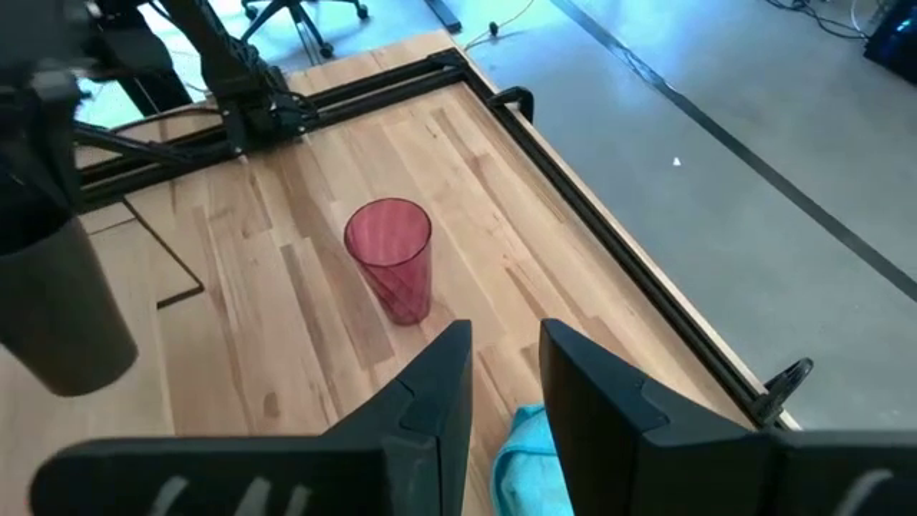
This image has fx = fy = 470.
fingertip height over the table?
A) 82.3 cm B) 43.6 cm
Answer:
B) 43.6 cm
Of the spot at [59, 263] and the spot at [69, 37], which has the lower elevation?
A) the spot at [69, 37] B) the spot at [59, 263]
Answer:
B) the spot at [59, 263]
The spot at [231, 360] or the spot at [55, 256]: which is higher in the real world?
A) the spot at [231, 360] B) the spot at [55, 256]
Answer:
B) the spot at [55, 256]
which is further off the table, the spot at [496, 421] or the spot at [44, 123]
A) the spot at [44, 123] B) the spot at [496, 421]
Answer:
A) the spot at [44, 123]
